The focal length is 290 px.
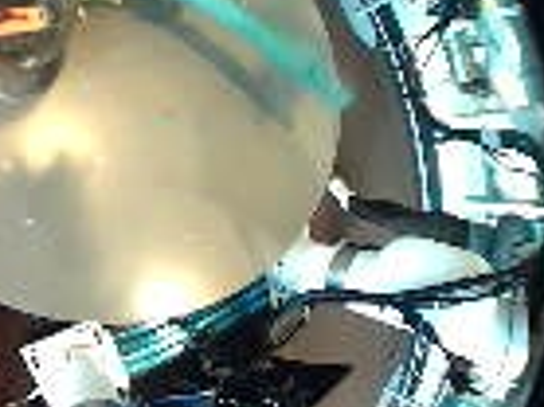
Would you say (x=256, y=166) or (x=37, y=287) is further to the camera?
(x=256, y=166)

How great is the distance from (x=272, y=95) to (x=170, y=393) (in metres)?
0.534

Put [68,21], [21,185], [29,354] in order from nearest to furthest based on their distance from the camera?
1. [68,21]
2. [21,185]
3. [29,354]

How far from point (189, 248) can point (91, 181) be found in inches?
6.46

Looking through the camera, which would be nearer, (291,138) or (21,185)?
(21,185)

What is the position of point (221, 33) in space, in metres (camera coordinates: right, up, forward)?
(-0.048, 0.261, 0.455)

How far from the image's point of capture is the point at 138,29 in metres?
0.355

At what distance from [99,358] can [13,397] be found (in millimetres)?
913

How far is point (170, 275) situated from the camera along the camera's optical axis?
0.388m

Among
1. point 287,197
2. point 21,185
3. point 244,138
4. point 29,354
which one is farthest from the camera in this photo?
point 287,197

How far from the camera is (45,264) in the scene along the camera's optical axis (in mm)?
265

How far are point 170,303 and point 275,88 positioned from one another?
0.379m

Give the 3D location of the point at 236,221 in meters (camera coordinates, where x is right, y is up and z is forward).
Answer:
(-0.051, -0.025, 0.462)

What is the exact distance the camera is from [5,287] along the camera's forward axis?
0.754ft

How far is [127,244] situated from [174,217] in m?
0.074

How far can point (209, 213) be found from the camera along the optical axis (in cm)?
42.7

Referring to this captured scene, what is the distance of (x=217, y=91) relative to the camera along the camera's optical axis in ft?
1.442

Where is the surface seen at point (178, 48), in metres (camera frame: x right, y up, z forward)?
(-0.106, 0.219, 0.397)

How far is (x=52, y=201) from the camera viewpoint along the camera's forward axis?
0.888ft

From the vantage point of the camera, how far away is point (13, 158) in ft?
0.770

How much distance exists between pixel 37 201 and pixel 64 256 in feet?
0.251

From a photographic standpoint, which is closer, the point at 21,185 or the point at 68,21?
the point at 68,21

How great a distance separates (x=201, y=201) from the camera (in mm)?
417
